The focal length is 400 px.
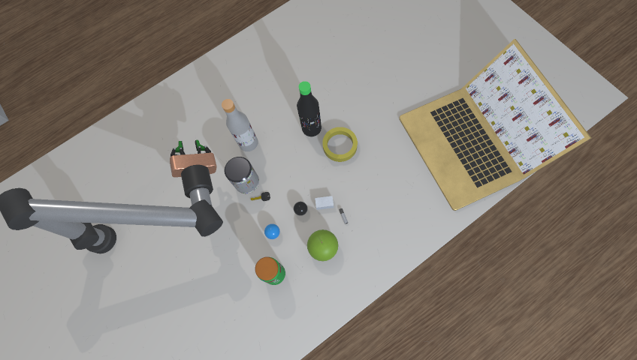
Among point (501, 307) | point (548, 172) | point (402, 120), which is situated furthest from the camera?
point (548, 172)

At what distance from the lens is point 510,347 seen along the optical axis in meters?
1.541

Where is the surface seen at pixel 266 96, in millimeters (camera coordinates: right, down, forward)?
(-165, -264, 1271)

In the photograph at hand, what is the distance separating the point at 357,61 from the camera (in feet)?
4.239

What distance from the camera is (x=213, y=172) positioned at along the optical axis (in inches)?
41.05

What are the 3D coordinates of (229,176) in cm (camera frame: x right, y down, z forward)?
(-23.7, -0.9, 107.0)

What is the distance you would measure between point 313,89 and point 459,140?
0.468 meters

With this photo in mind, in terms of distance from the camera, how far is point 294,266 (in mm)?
1091

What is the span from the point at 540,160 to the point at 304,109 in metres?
0.644

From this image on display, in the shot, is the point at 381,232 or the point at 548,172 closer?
the point at 381,232

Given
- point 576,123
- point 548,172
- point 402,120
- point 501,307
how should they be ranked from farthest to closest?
point 548,172 → point 501,307 → point 402,120 → point 576,123

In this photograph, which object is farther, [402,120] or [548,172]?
[548,172]

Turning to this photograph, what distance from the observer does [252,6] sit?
7.079 ft

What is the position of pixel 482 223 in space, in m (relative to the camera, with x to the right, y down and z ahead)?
(0.695, 0.183, 1.703)

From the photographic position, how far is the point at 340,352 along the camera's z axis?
1.572m

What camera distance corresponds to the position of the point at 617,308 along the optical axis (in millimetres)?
1563

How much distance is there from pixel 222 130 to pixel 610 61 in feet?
6.111

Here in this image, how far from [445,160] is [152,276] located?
0.884 metres

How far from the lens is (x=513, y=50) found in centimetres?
108.2

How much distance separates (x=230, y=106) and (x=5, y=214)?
52.0 centimetres

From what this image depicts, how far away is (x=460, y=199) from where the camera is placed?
3.646ft

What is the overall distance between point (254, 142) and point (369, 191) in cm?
36.7
